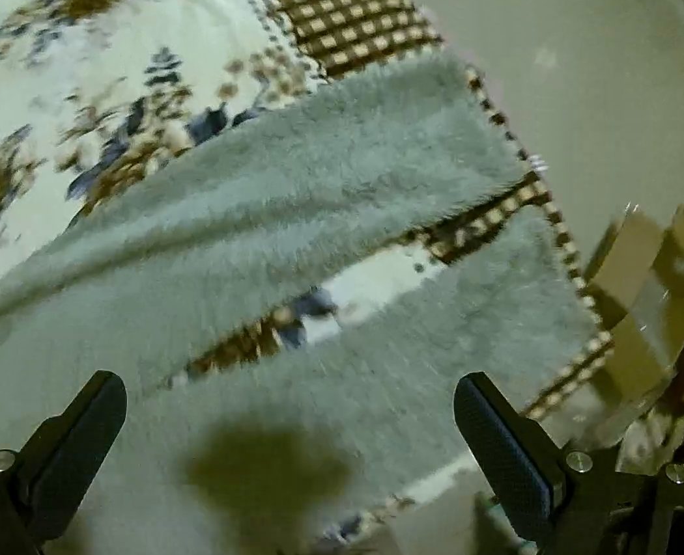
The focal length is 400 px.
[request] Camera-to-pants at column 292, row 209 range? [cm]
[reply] 33.3
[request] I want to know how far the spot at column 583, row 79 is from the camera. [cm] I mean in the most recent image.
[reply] 90.7
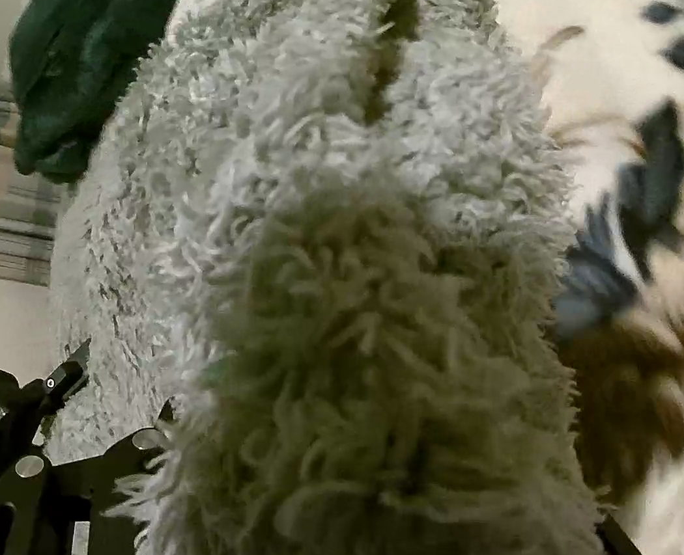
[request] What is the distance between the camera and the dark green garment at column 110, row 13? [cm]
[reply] 46.1
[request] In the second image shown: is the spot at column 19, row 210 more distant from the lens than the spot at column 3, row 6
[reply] Yes.
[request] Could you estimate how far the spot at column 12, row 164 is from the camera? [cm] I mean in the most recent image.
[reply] 112.7
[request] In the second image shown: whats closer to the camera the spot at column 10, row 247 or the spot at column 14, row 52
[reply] spot at column 14, row 52
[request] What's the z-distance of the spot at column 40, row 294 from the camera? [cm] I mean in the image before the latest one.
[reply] 32.5
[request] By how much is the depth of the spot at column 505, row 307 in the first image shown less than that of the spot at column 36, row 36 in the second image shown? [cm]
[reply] 13.2
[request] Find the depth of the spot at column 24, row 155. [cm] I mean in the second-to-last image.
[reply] 33.9
